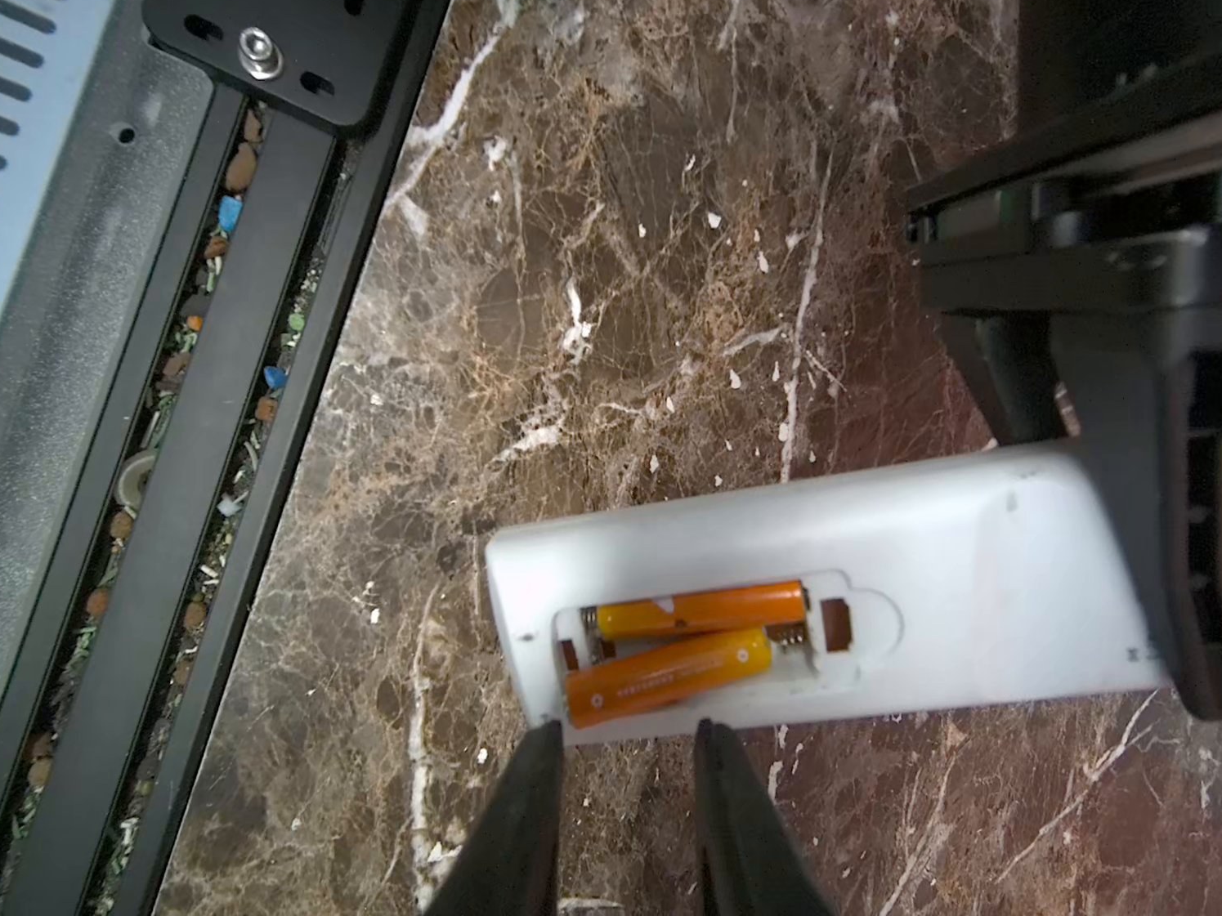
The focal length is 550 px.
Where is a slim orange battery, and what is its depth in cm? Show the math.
Position in the image: (617, 689)
Opposite edges: (566, 704), (770, 644)
Apparent size = √((770 - 566)² + (704 - 644)²) = 213 px
True size ≈ 4.3 cm
Distance = focal length · true size / apparent size = 550 · 4.3 / 213 = 11.1 cm
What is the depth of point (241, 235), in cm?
19.6
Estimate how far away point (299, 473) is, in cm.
20.5
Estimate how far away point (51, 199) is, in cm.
17.7
